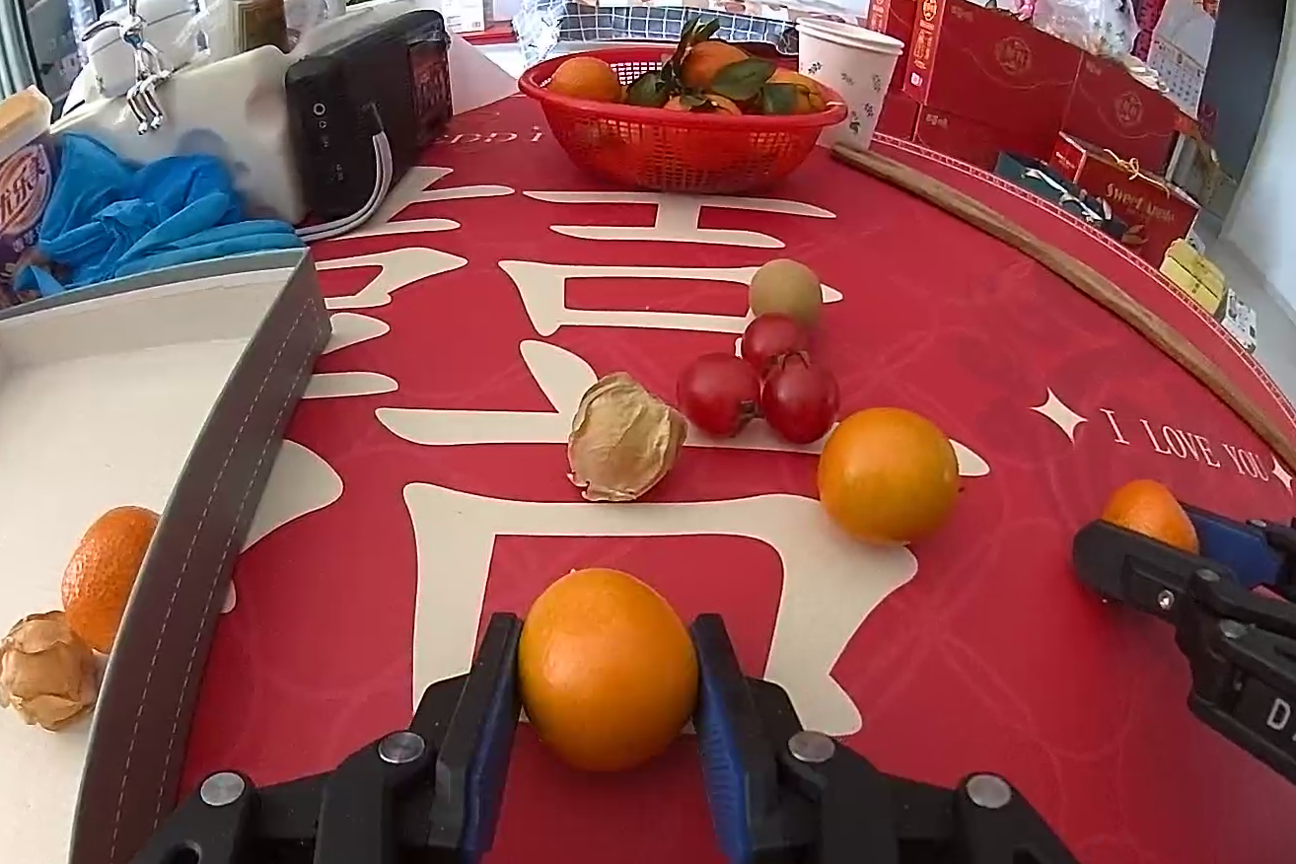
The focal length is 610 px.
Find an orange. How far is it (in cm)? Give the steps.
Position in the image: (605, 652)
Edges: (519, 669), (696, 669)
Apparent size = 696 − 519 = 177 px
Physical size ≈ 3.0 cm
Distance from the camera = focal length × physical size ÷ apparent size = 610 × 3.0 ÷ 177 = 10.3 cm
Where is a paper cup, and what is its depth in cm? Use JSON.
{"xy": [851, 60], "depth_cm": 27.9}
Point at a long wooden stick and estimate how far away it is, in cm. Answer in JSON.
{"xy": [867, 162], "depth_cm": 30.4}
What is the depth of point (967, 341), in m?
0.203
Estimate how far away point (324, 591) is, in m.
0.136
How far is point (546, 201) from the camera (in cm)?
26.6
